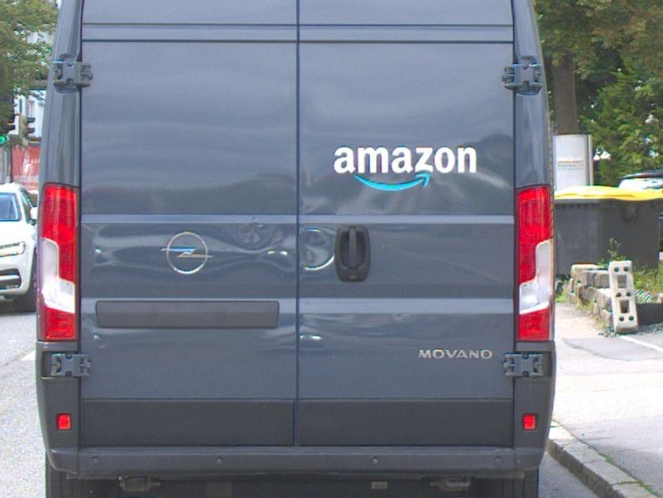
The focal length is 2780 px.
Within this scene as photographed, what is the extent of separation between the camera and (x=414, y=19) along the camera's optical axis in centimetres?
1045

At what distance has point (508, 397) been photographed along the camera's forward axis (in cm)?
1049

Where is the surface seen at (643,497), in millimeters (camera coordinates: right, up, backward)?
(1435, -1132, -12824)

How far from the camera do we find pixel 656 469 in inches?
547

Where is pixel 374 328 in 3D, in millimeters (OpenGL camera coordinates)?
(159, -296, -10468)

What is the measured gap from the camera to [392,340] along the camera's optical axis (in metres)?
10.4

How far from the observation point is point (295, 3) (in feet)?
34.4

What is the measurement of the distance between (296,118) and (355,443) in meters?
1.23

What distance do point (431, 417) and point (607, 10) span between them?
1149 inches

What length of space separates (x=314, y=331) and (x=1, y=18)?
2155 inches

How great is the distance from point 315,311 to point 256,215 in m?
0.42

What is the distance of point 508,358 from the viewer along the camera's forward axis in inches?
412

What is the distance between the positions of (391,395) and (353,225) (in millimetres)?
648

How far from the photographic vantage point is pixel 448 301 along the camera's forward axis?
10.5m

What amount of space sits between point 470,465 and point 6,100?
184ft

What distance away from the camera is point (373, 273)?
34.1ft

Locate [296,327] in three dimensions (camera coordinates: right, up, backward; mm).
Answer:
(-132, -292, -10432)

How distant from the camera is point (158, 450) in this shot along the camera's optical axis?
34.4 feet
